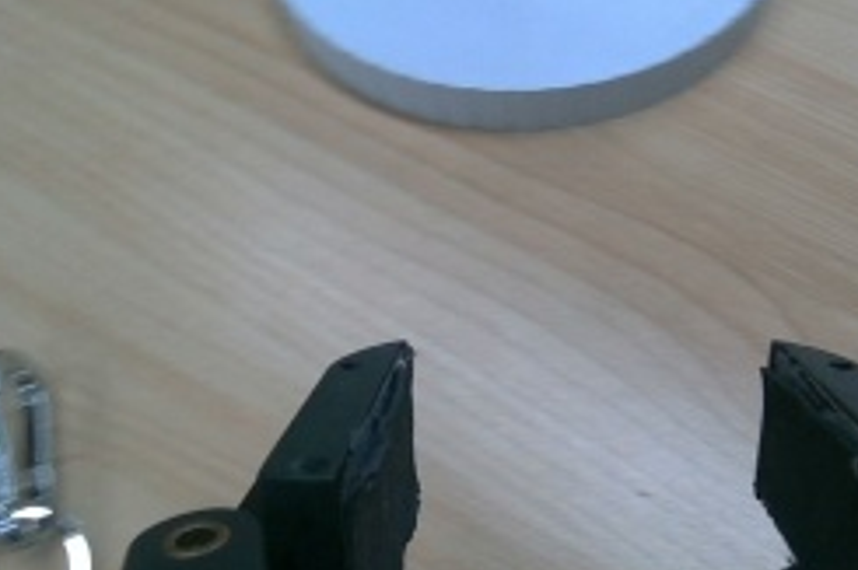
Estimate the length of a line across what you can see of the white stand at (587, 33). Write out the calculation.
Physical size ≈ 13.1 cm
Endpoints: (302, 33), (744, 33)
Size in pixels = 744 − 302 = 442 px
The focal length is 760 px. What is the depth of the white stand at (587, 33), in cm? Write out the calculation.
Depth = focal length × physical size ÷ size in pixels = 760 × 13.1 ÷ 442 = 22.5 cm
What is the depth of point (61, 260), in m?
0.208
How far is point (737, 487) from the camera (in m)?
0.176
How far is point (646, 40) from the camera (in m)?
0.216
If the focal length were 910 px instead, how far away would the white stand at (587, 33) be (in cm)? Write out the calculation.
Depth = focal length × physical size ÷ size in pixels = 910 × 13.1 ÷ 442 = 27.0 cm
